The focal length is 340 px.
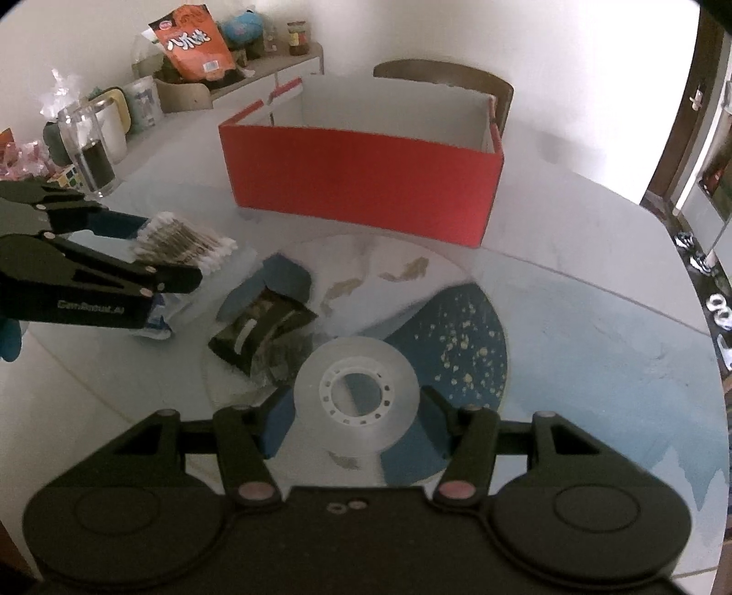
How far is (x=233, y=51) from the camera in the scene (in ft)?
2.648

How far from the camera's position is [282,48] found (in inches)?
38.47

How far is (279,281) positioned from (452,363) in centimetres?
16.8

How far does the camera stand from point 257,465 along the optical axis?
6.5 cm

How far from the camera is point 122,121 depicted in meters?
0.525

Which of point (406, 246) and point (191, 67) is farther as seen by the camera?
point (191, 67)

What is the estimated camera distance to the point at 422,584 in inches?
1.40

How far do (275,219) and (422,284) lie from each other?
17.8 cm

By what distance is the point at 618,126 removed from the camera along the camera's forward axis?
0.765 m

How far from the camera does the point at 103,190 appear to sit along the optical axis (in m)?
0.423

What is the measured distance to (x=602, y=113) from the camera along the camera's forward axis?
76.5 cm

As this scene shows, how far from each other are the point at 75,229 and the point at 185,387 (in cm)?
14.7

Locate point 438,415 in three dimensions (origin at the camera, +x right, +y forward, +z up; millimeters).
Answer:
(27, 108, -34)

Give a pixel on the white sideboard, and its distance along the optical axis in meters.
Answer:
(274,73), 0.809 meters

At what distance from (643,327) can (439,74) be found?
3.239ft

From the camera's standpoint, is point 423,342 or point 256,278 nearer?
point 423,342

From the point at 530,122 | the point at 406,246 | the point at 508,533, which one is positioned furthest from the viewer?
the point at 530,122

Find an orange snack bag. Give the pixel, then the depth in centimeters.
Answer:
(195,44), 54.8 centimeters

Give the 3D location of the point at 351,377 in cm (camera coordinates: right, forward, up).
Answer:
(-0.3, 14.5, -2.7)
